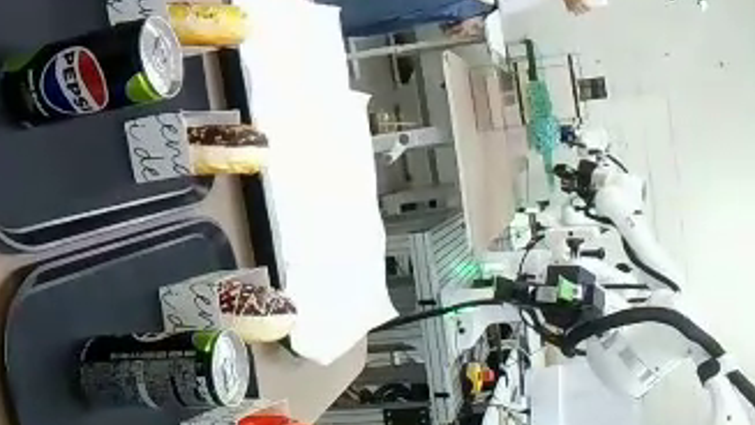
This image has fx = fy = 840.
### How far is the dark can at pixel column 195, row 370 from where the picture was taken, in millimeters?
~527 millimeters

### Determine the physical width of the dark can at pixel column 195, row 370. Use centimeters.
~5 centimeters

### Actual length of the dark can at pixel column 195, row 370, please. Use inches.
~5 inches

